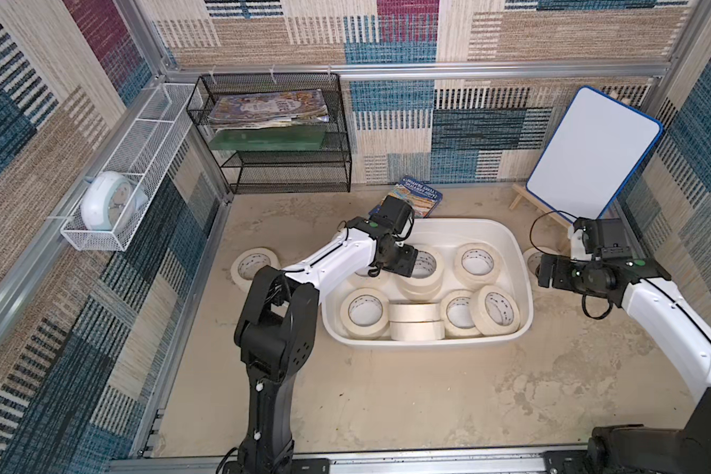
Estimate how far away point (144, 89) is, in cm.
90.1
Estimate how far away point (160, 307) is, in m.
0.942
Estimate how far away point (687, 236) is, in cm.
95.4
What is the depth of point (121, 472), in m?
0.781
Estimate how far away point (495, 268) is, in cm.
101.0
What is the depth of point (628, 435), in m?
0.611
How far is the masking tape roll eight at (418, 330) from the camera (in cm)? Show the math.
Physical size ≈ 11.7 cm
Endpoints: (390, 330), (445, 330)
Size in pixels = 445 - 390 = 55 px
Focal length ≈ 400 px
Distance from the camera = focal length × physical size / size in pixels = 400 × 11.7 / 55 = 85.1 cm
